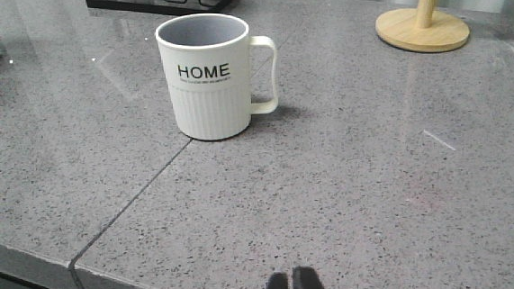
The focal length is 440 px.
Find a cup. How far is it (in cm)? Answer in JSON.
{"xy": [204, 48], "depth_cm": 36.7}
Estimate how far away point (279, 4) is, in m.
0.74
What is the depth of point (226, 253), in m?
0.32
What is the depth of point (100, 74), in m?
0.55
